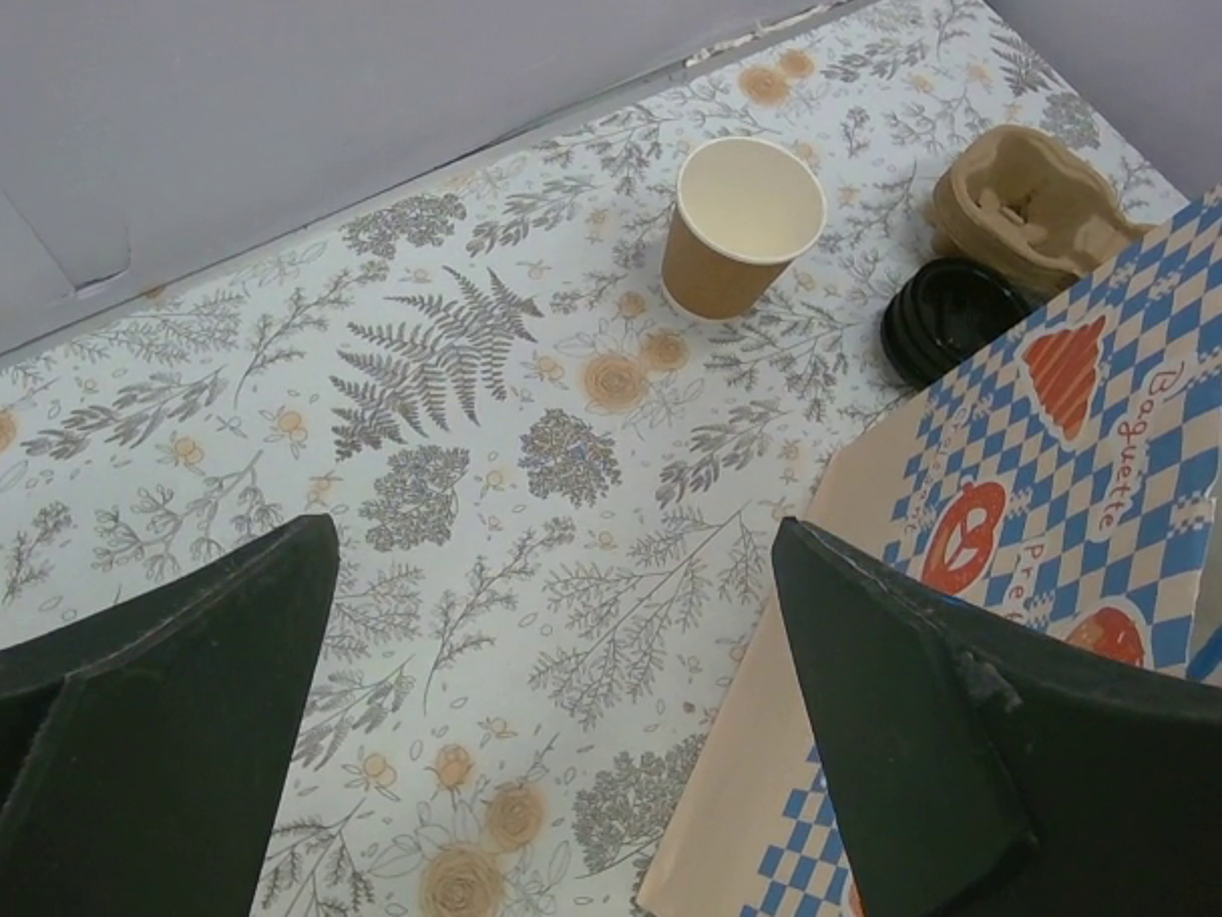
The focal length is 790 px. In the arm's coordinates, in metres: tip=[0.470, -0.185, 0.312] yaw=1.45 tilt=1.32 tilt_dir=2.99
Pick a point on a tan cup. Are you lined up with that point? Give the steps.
Tan cup: at (750, 212)
Spot straight below the gripper: (478, 711)
Gap right in the picture ≈ 0.148 m
Gap up in the picture ≈ 0.292 m
Picture right, in the arm's axes = (cos(yaw), sin(yaw)) = (cos(1.45), sin(1.45)) = (0.121, 0.993)
Picture up, in the arm's axes = (-sin(yaw), cos(yaw)) = (-0.993, 0.121)
Move = gap right × picture right + gap up × picture up = 0.148 × (0.121, 0.993) + 0.292 × (-0.993, 0.121) = (-0.272, 0.182) m
Target = tip + move = (0.470, -0.185) + (-0.272, 0.182) = (0.198, -0.003) m
Distance to move = √((-0.272)² + 0.182²) = 0.327 m
Lined up (within 0.02 m)? 0.327 ≥ 0.02, so no
